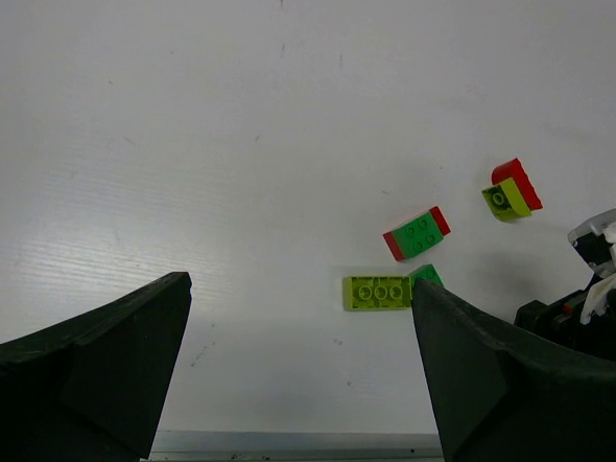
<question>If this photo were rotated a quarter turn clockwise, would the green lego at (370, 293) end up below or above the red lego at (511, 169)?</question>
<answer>Above</answer>
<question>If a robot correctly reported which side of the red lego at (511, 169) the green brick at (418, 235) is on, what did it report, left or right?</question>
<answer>Left</answer>
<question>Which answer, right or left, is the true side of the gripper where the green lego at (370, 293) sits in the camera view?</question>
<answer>Right</answer>
